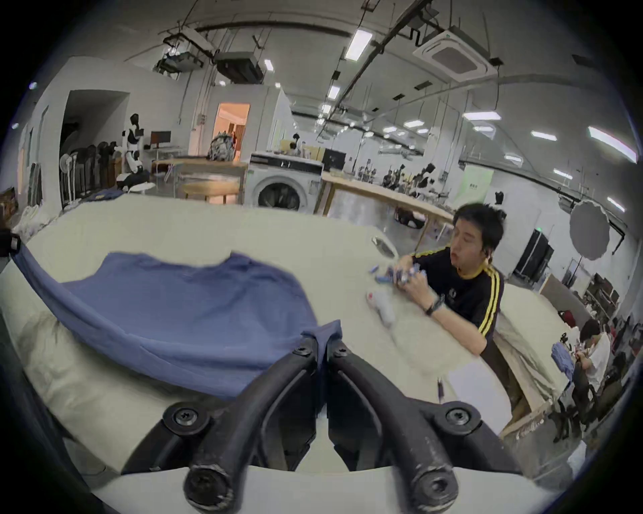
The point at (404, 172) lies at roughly 231.2 in from the camera.
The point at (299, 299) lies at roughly 17.1 in from the camera.
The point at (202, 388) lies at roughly 8.6 in from the camera.
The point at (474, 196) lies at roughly 138.0 in from the camera.
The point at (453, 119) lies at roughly 168.5 in from the camera.
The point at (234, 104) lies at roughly 177.7 in from the camera.
